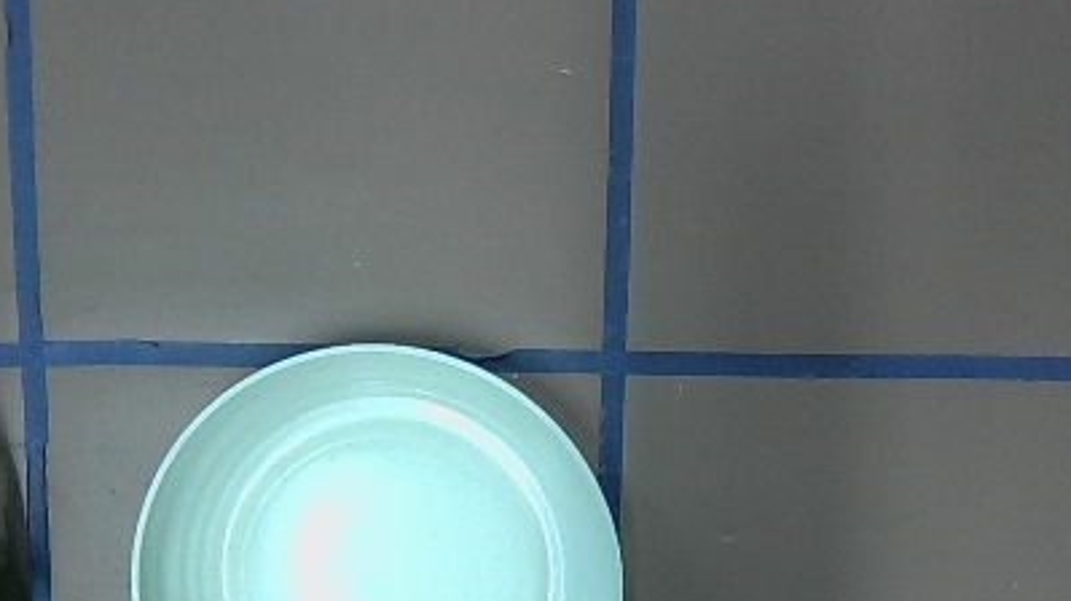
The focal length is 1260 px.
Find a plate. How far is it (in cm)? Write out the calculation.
Pixel: (379, 559)
Opposite edges: (132, 583), (621, 583)
Span in the image = 621 - 132 = 489 px
True span ~ 19.6 cm
Distance = focal length * true span / span in the image = 1260 * 19.6 / 489 = 50.5 cm
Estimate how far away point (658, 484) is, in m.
0.523
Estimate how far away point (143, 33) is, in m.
0.494
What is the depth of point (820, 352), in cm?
51.7
